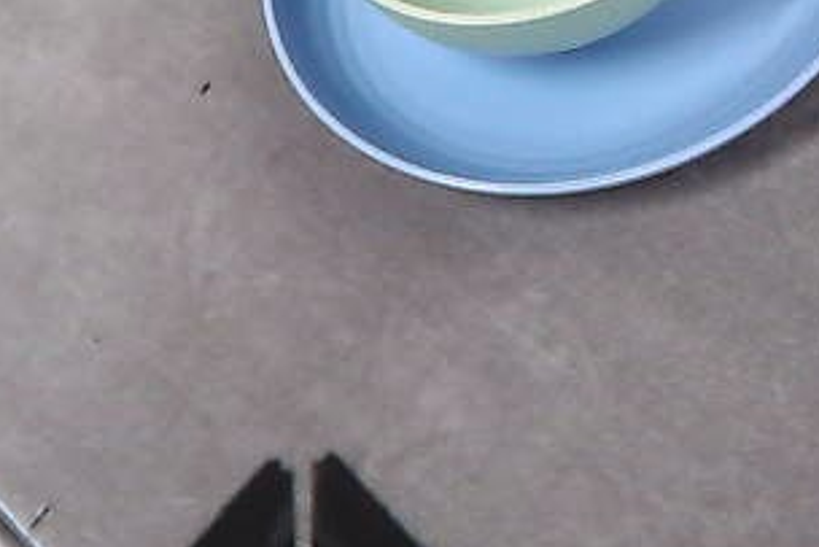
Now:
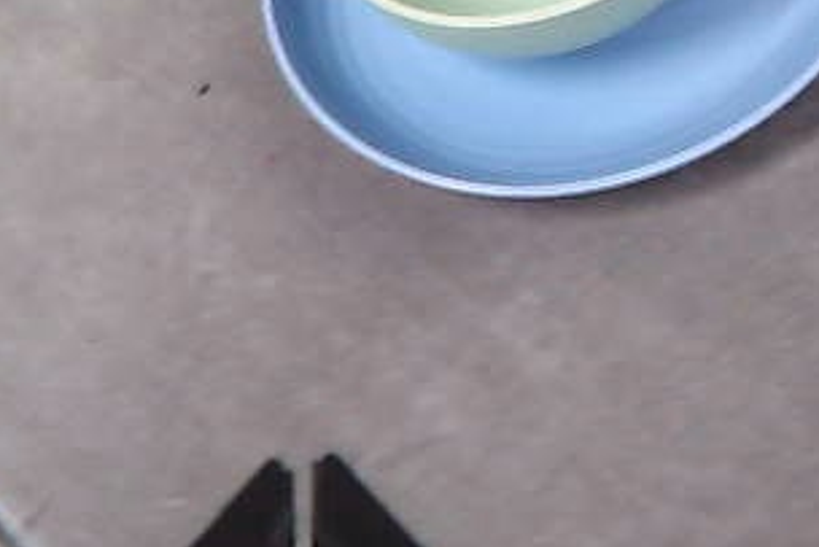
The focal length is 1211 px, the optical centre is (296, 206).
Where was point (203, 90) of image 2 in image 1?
[204, 88]
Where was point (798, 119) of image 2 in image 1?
[801, 117]
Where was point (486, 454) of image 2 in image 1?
[491, 451]
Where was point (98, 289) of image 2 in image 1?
[102, 289]
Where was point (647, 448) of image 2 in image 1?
[652, 445]
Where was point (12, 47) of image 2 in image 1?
[13, 47]
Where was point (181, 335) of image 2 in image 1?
[186, 334]
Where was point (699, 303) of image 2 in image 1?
[702, 300]
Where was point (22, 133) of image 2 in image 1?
[25, 133]
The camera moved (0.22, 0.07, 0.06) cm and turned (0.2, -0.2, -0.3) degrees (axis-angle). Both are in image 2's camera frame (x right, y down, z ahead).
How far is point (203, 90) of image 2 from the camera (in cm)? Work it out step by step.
In image 1: (204, 88)
Lens distortion: small
Corrected for the turn = (204, 88) rotated by (-0.2, 0.2, 0.3) degrees = (209, 92)
Parallax in x = 209 - 203 = 6 px, too small to triangulate
Depth ≈ 44.0 cm
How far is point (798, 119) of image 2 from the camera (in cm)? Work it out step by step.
In image 1: (801, 117)
Lens distortion: small
Corrected for the turn = (801, 117) rotated by (-0.2, 0.2, 0.3) degrees = (806, 124)
Parallax in x = 806 - 798 = 8 px, too small to triangulate
Depth ≈ 35.6 cm
